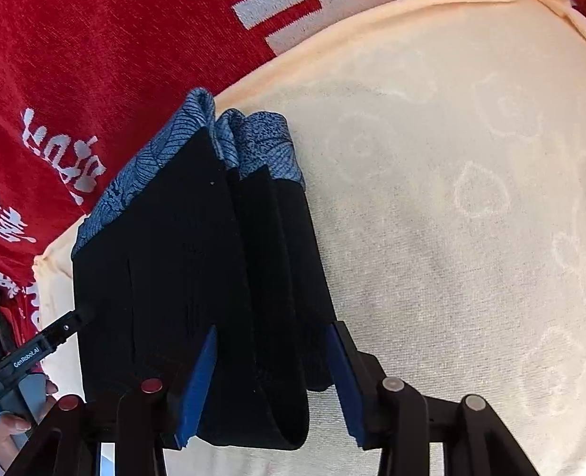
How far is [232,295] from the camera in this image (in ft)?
0.427

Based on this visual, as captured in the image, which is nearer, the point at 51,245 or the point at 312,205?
the point at 312,205

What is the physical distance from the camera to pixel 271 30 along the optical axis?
0.571ft

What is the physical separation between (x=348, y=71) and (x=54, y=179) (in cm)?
40.3

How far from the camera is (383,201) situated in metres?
0.162

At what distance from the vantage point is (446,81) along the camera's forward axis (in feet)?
0.490

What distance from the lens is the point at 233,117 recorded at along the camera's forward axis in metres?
0.158

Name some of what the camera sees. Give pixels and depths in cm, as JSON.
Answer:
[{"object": "waistband", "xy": [259, 142], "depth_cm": 15.9}]

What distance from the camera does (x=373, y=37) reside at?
17.7cm

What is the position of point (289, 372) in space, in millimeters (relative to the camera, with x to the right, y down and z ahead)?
(-1, 59, 120)

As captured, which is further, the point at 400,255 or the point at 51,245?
the point at 51,245

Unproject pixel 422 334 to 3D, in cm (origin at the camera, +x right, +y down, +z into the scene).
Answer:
(7.0, 5.0, 13.8)

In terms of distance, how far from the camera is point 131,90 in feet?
0.617

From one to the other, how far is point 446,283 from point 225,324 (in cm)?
11.4

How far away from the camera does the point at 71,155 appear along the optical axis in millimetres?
233

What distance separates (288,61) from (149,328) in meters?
0.226
